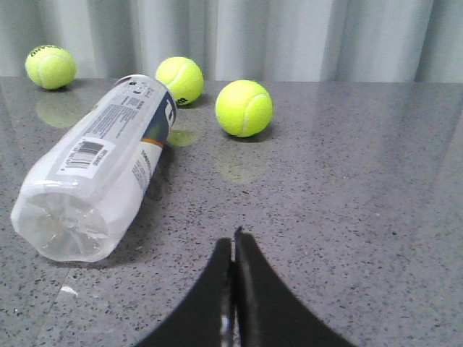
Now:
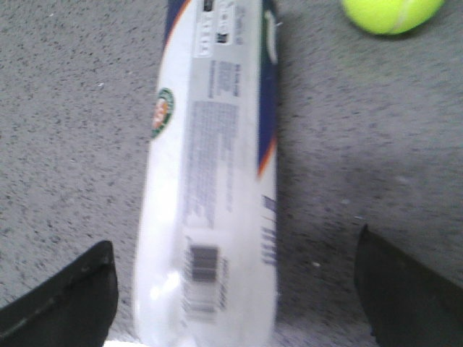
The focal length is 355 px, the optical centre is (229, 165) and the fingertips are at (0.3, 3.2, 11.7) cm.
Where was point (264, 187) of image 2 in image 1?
[145, 148]
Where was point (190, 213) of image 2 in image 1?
[89, 132]
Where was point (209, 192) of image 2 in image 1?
[105, 128]
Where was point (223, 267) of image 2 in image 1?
[103, 151]
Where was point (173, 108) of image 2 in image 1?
[96, 107]
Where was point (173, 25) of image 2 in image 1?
[109, 89]
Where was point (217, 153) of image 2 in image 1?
[117, 119]
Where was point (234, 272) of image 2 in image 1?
[110, 156]
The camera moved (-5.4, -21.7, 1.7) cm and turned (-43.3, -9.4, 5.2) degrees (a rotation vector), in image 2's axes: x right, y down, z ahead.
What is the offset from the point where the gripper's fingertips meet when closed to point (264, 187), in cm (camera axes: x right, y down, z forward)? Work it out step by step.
In image 1: (145, 148)
Lens distortion: small
Corrected for the turn = (145, 148) rotated by (43.3, 9.4, -5.2) degrees = (168, -186)
Disparity in y = -186 - 187 = -373 px
Pixels from centre = -186 - 165 = -351 px
Depth = (focal length · move down - pixels from centre · move ahead) / disparity = (355 · (-21.7) - (-351) · 1.7) / (-373) = (-7703.5 - (-596.7)) / (-373) = -7106.8 / (-373) = 19.1 cm
Right of the camera = (x - centre x) · depth / focal length = (264 - 229) · 19.1 / 355 = 1.9 cm
Down from the camera = (y - centre y) · depth / focal length = (187 - 165) · 19.1 / 355 = 1.2 cm
Offset = (right, down, depth) - fingertips = (1.9, 1.2, 19.1) - (0.3, 3.2, 11.7) = (1.6, -2.0, 7.4) cm
Would closing now pinch that exact spot? no
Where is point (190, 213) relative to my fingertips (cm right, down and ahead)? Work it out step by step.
In image 1: (89, 132)
Lens distortion: small
Corrected for the turn = (89, 132) rotated by (43.3, 9.4, -5.2) degrees = (89, -201)
Disparity in y = -201 - 213 = -414 px
Pixels from centre = -201 - 165 = -366 px
Depth = (focal length · move down - pixels from centre · move ahead) / disparity = (355 · (-21.7) - (-366) · 1.7) / (-414) = (-7703.5 - (-622.2)) / (-414) = -7081.3 / (-414) = 17.1 cm
Right of the camera = (x - centre x) · depth / focal length = (190 - 229) · 17.1 / 355 = -1.9 cm
Down from the camera = (y - centre y) · depth / focal length = (213 - 165) · 17.1 / 355 = 2.3 cm
Offset = (right, down, depth) - fingertips = (-1.9, 2.3, 17.1) - (0.3, 3.2, 11.7) = (-2.2, -0.9, 5.4) cm
Would closing now pinch that exact spot? no
